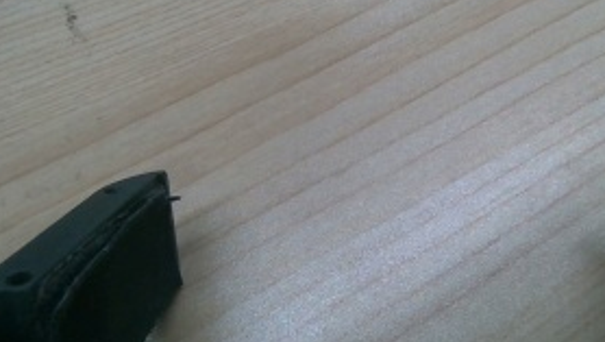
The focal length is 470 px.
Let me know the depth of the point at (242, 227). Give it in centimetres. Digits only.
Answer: 10.5
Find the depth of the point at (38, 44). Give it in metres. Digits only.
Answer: 0.134
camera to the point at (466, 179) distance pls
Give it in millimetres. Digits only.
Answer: 105
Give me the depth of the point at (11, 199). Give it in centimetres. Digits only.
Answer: 11.4
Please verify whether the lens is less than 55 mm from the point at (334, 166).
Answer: No.
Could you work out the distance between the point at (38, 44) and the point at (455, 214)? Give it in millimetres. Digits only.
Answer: 119
